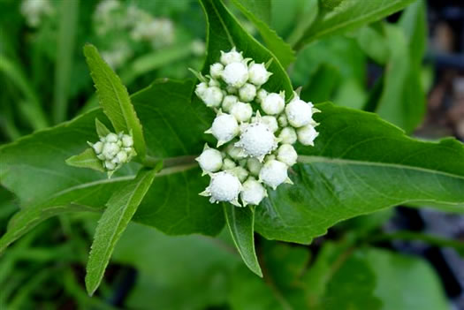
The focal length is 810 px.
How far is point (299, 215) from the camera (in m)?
0.18
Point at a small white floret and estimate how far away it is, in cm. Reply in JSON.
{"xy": [224, 188], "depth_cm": 15.6}
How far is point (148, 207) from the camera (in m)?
0.18
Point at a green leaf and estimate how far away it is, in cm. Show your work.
Location: (115, 225)
Endpoints: (86, 287), (143, 170)
Apparent span = √((143 - 86)² + (287 - 170)²) = 130 px
True span ≈ 2.5 cm
Depth = focal length · true span / apparent span = 810 · 2.5 / 130 = 15.6 cm
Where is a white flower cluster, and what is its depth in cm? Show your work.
Location: (250, 131)
Endpoints: (241, 53), (254, 203)
Apparent span = √((254 - 241)² + (203 - 53)²) = 151 px
True span ≈ 3.0 cm
Depth = focal length · true span / apparent span = 810 · 3.0 / 151 = 16.1 cm
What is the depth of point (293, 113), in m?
0.16
